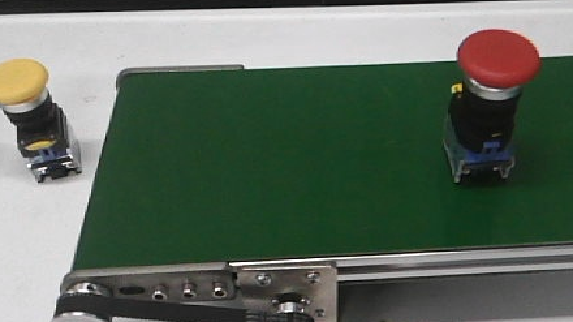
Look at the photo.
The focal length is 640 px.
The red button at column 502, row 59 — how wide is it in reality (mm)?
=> About 37 mm.
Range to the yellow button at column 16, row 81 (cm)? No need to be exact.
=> That's 39 cm.
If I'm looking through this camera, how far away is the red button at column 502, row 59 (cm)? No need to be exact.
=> Looks like 29 cm.
